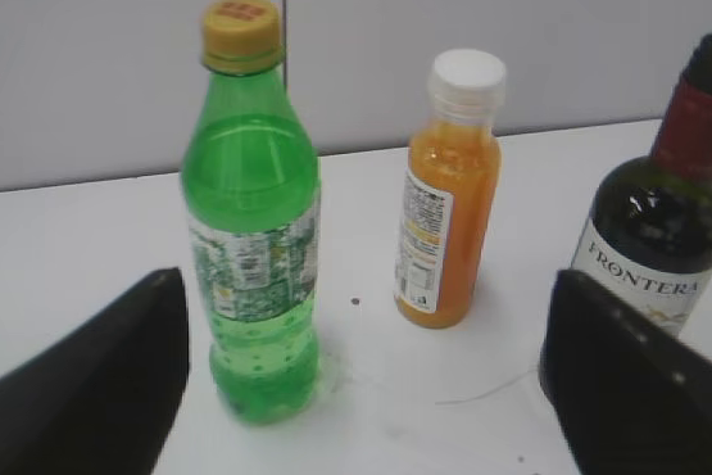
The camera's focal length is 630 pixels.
1. Listing them right to left as the camera sees them, which should I name first, the green soda bottle located at column 252, row 185 or the orange juice bottle located at column 453, row 166?
A. the green soda bottle
B. the orange juice bottle
B. the orange juice bottle
2. Scanning the image like a line of Arabic text, which would you come to first, the orange juice bottle located at column 453, row 166 or the green soda bottle located at column 252, row 185?
A. the orange juice bottle
B. the green soda bottle
A. the orange juice bottle
